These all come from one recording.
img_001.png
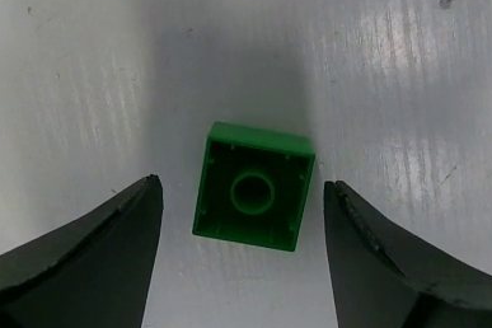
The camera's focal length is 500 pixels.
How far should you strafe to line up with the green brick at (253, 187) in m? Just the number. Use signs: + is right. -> 0.004
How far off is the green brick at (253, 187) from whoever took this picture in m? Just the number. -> 0.147
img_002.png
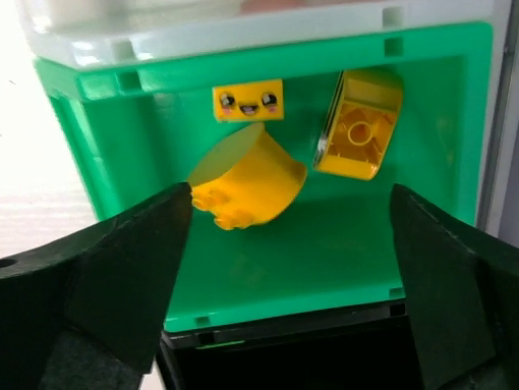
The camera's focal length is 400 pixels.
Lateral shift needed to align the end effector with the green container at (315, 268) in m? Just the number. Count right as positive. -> 0.012
